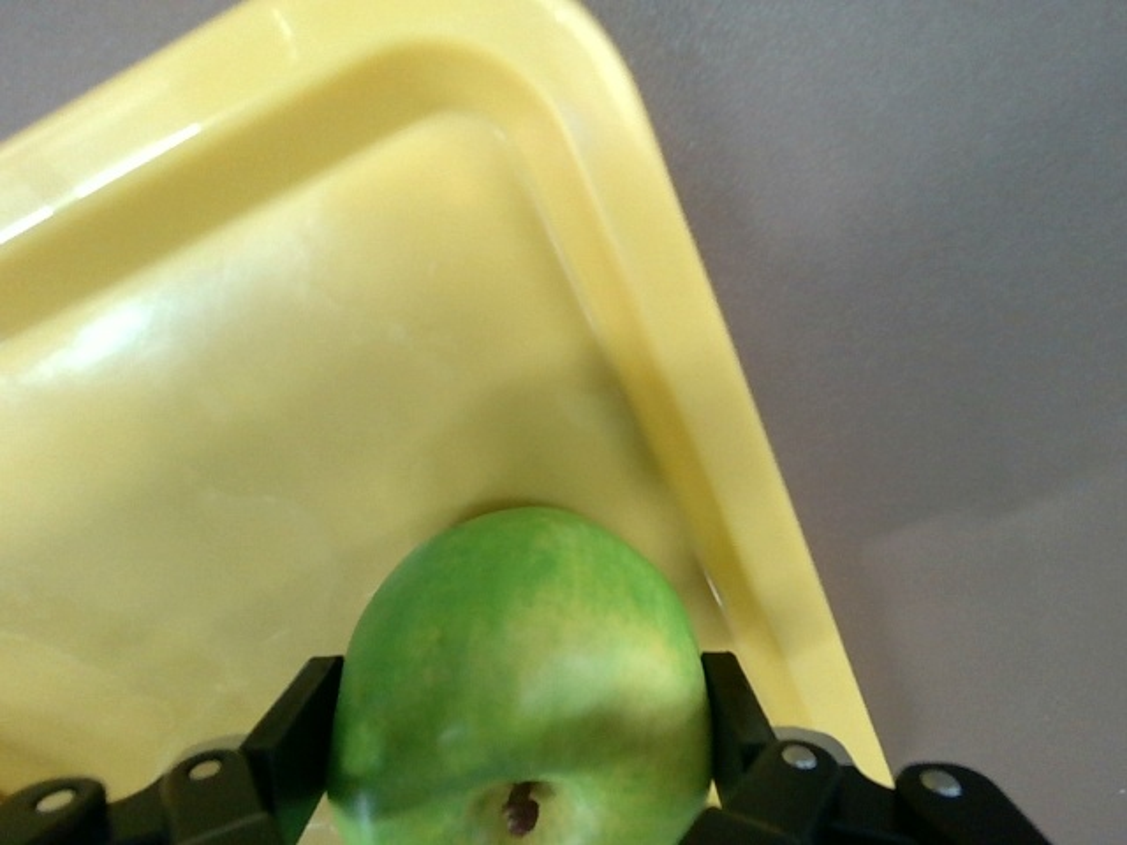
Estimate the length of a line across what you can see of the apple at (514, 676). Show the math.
Physical size ~ 7.1 cm
Edge pixels: (342, 676), (705, 676)
Apparent size = 705 - 342 = 363 px
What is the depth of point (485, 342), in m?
0.153
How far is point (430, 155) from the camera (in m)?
0.133
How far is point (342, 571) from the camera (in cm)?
18.5
